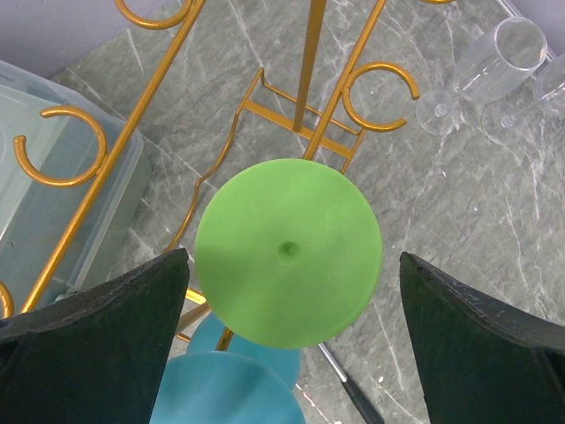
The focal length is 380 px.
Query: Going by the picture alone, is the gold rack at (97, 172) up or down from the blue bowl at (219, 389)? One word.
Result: up
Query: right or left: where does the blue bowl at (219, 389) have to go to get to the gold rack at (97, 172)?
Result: left
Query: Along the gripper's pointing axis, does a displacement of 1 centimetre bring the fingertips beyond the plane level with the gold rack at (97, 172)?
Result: No.
